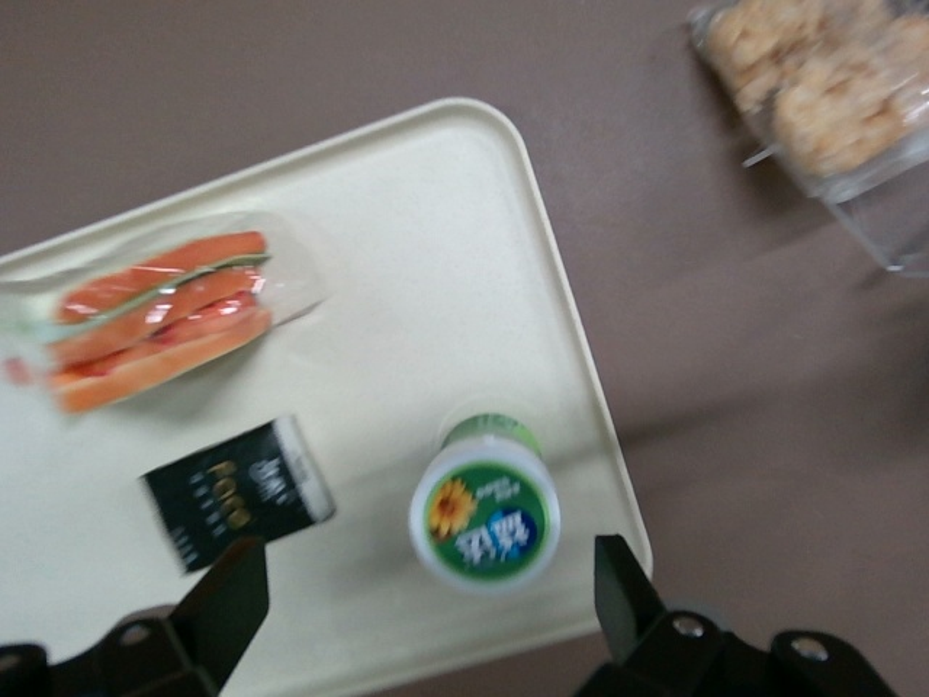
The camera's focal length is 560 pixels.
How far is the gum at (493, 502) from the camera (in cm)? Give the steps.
Actual size ~ 5.4 cm
Edges: (411, 540), (551, 476)
Apparent size = sqrt((551 - 411)**2 + (540 - 476)**2) = 154 px
Depth = focal length * actual size / apparent size = 560 * 5.4 / 154 = 19.6 cm
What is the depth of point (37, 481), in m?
0.299
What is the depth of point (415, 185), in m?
0.277
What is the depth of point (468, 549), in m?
0.196
